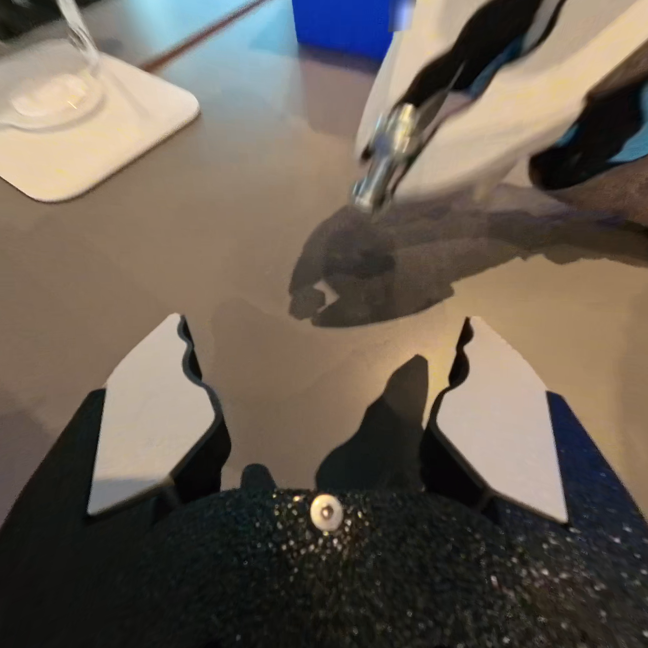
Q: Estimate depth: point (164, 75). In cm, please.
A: 28.6
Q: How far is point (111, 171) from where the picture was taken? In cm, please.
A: 22.1
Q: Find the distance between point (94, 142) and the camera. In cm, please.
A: 23.4
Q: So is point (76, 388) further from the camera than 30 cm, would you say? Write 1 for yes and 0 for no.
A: 0
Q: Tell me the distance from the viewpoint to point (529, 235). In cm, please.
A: 20.3
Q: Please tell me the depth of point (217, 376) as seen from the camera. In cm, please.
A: 15.6
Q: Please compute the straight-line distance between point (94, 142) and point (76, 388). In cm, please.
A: 21.7
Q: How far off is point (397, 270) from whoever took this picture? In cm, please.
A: 18.9
